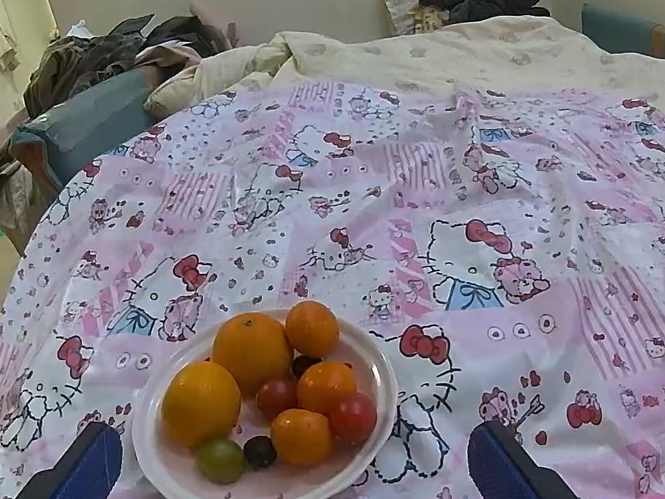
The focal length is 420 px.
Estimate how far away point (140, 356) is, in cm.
37.0
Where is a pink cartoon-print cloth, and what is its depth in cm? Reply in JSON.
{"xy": [560, 268], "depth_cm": 32.2}
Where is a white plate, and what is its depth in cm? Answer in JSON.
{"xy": [282, 491], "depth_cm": 26.1}
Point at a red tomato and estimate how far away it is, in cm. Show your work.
Location: (351, 413)
Endpoints: (330, 424), (376, 412)
Apparent size = √((376 - 330)² + (424 - 412)²) = 48 px
Actual size ≈ 3.0 cm
Distance = focal length · actual size / apparent size = 420 · 3.0 / 48 = 26.2 cm
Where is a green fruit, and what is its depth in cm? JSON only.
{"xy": [221, 463], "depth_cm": 27.2}
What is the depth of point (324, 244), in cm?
44.1
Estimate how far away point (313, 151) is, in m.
0.622
